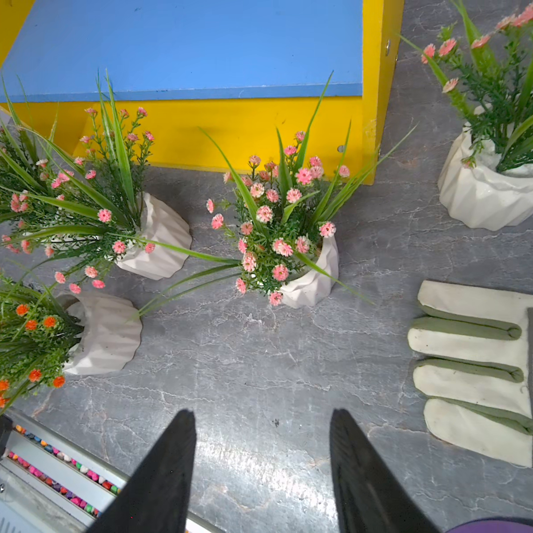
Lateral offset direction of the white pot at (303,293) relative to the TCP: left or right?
Right.
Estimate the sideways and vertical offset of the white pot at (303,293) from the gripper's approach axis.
Right 3.9cm / down 6.3cm.
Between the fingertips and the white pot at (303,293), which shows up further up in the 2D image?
The white pot at (303,293).
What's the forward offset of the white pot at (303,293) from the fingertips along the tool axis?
17.3cm.
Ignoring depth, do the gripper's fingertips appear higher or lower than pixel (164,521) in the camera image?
Higher.
